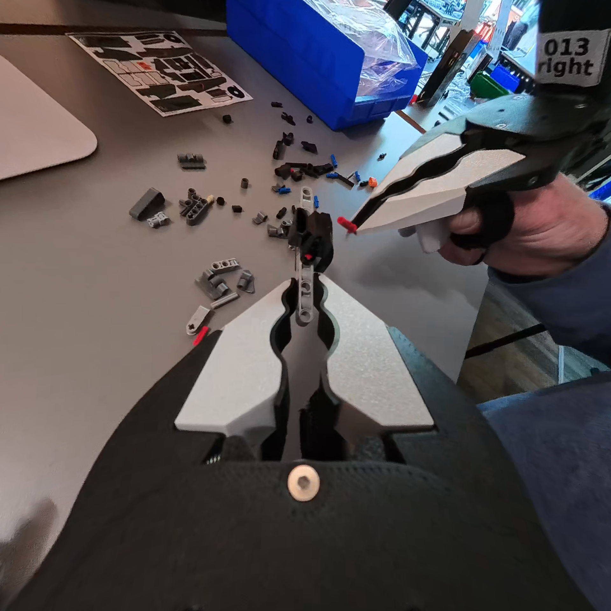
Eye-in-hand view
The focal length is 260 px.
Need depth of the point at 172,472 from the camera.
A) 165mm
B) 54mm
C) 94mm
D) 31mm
B
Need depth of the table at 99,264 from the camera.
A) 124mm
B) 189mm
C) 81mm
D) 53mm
B
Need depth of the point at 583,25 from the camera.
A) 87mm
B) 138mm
B
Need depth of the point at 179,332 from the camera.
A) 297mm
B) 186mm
B
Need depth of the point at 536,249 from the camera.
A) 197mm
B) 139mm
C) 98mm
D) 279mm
A
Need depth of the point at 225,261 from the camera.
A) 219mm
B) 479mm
A
